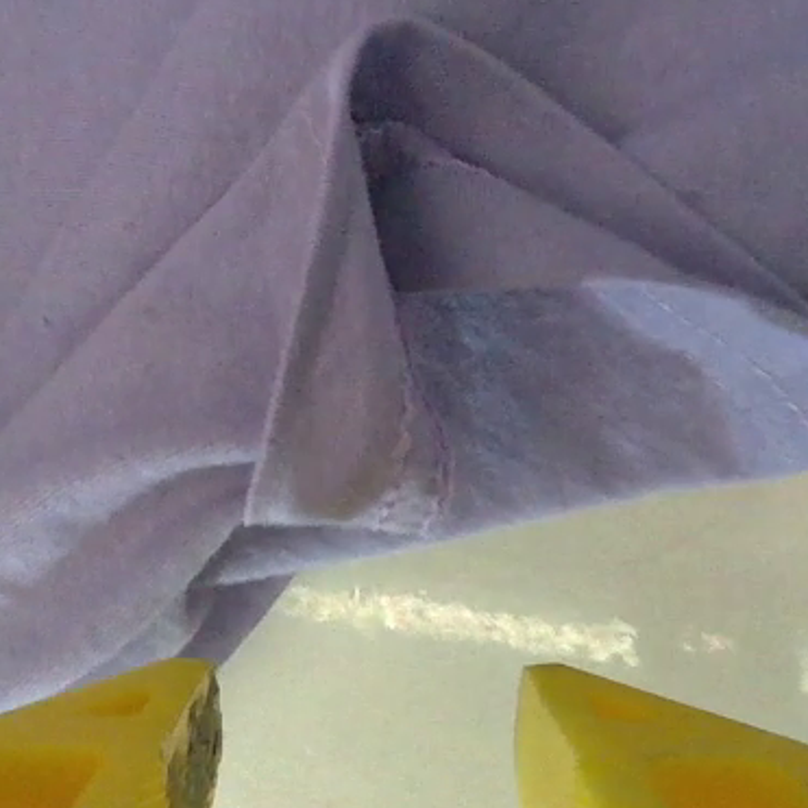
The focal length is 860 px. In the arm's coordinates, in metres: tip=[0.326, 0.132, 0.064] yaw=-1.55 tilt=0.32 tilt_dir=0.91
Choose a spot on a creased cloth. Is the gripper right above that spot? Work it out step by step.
Creased cloth: at (471, 144)
Where the gripper would land: (439, 539)
Gap right in the image ≈ 0.004 m
Gap up in the image ≈ 0.060 m
Image right, in the arm's axes = (cos(yaw), sin(yaw)) = (cos(-1.55), sin(-1.55)) = (0.021, -1.000)
Image up, in the arm's axes = (-sin(yaw), cos(yaw)) = (1.000, 0.021)
Move = gap right * image right + gap up * image up = 0.004 * (0.021, -1.000) + 0.060 * (1.000, 0.021) = (0.060, -0.003) m
Target = tip + move = (0.326, 0.132) + (0.060, -0.003) = (0.386, 0.129) m
Distance to move = sqrt(0.060^2 + (-0.003)^2) = 0.060 m
Lined up (within 0.02 m)? 0.060 >= 0.02, so no
